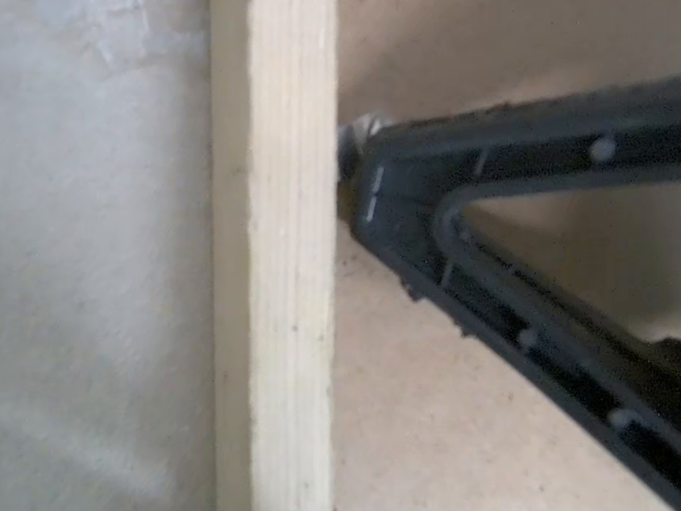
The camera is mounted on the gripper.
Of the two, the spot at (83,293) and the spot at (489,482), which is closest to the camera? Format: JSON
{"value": "spot at (83,293)"}
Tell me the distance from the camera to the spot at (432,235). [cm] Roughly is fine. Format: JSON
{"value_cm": 9}
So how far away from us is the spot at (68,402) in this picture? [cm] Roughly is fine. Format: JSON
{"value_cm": 8}
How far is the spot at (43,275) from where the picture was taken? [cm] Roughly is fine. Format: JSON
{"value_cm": 8}
